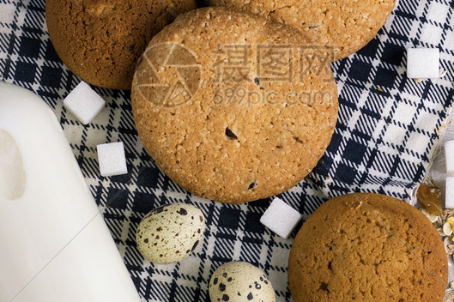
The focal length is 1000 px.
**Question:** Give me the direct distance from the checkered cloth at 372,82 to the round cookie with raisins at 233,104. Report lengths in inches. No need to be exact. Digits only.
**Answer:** 3

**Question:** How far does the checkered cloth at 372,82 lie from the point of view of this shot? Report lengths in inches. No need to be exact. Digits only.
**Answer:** 21

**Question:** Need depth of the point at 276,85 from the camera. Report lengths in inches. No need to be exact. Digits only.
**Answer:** 19

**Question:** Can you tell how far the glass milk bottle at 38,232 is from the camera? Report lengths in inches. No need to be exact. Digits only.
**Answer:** 18

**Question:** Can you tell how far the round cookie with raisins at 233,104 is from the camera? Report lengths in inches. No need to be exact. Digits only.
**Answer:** 19

